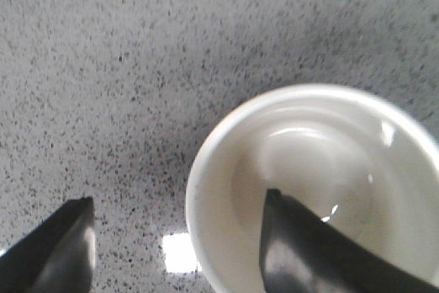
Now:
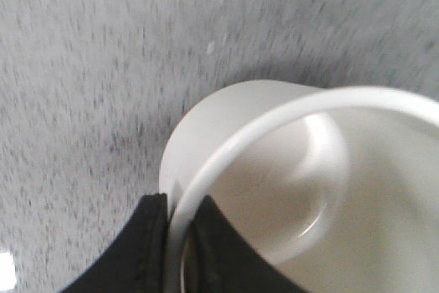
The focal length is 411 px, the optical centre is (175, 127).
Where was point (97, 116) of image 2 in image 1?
[123, 64]
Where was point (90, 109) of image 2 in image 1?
[117, 57]
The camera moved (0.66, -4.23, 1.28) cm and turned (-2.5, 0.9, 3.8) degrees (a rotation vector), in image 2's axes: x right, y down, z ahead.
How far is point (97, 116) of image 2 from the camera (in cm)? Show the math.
Same point in image 1: (123, 64)
Lens distortion: small
Without the rotation = (123, 64) rotated by (2.5, -0.9, -3.8) degrees = (111, 49)
Shift in y = 49 - 116 = -67 px
Pixels from centre = 49 - 127 = -78 px
Depth = (focal length * move down - pixels from centre * move ahead) / shift = (411 * (-4.23) - (-78) * 1.28) / (-67) = (-1738.53 - (-99.84)) / (-67) = -1638.69 / (-67) = 24.5 cm
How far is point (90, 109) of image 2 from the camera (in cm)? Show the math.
Same point in image 1: (117, 57)
Lens distortion: small
Without the rotation = (117, 57) rotated by (2.5, -0.9, -3.8) degrees = (105, 42)
Shift in y = 42 - 109 = -67 px
Pixels from centre = 42 - 127 = -85 px
Depth = (focal length * move down - pixels from centre * move ahead) / shift = (411 * (-4.23) - (-85) * 1.28) / (-67) = (-1738.53 - (-108.8)) / (-67) = -1629.73 / (-67) = 24.3 cm
